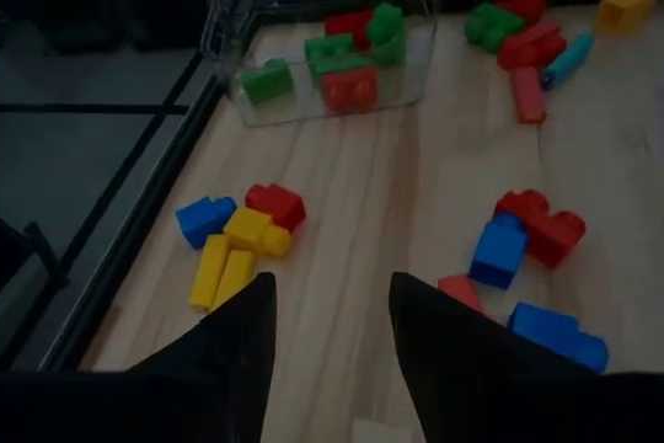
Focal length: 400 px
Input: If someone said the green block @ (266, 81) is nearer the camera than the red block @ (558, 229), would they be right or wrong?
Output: wrong
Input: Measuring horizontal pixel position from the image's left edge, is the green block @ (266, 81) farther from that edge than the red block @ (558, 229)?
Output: no
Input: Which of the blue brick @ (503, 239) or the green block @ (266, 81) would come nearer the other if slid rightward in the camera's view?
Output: the green block
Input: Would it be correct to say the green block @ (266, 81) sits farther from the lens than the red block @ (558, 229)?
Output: yes
